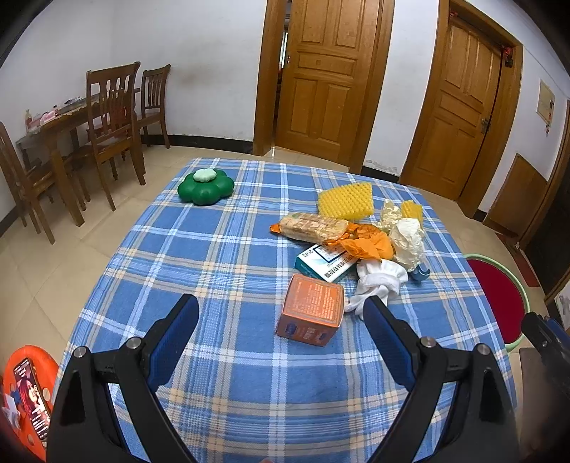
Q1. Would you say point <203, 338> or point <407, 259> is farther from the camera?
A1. Point <407, 259>

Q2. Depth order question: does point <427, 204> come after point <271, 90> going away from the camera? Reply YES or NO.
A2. NO

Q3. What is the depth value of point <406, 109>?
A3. 134.3cm

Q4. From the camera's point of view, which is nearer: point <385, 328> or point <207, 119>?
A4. Point <385, 328>

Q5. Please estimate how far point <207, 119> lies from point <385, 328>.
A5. 220.8cm

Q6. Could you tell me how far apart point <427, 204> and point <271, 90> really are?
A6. 174.6cm

